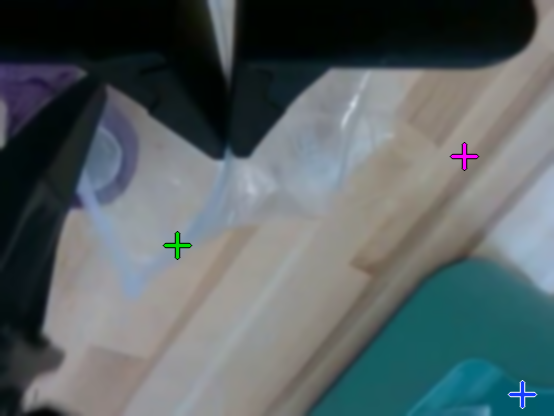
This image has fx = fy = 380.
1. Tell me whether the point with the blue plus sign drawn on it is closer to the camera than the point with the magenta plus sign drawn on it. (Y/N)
N.
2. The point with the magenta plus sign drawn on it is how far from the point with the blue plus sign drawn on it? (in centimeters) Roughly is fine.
25 centimetres.
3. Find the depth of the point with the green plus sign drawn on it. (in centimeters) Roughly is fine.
24 centimetres.
